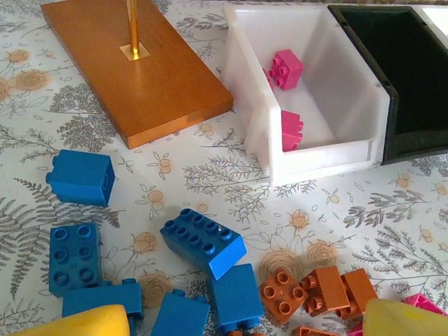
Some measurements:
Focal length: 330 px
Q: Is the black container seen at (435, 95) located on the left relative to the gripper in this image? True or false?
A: False
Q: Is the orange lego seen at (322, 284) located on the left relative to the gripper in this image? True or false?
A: False
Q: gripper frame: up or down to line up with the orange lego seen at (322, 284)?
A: Shift down.
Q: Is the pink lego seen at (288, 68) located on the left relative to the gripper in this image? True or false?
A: False
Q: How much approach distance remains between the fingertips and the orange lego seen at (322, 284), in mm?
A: 122 millimetres along the approach axis.
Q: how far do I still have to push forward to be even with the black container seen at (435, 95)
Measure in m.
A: Approx. 0.318 metres.
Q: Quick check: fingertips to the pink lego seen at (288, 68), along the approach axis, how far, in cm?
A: 32.0 centimetres in the pointing direction.
